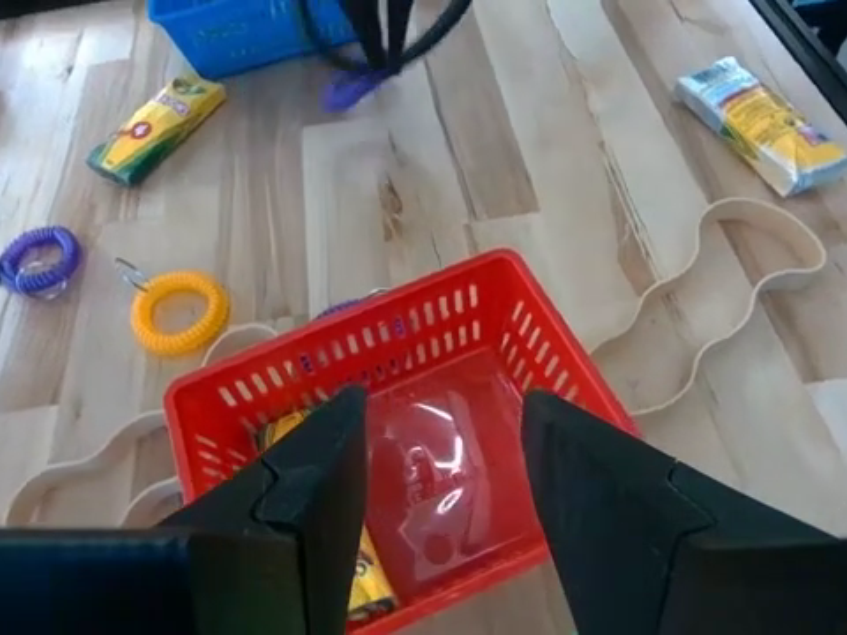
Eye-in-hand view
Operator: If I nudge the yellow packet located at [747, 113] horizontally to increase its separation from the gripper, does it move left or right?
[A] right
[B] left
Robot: A
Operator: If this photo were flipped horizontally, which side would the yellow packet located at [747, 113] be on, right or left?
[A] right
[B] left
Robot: B
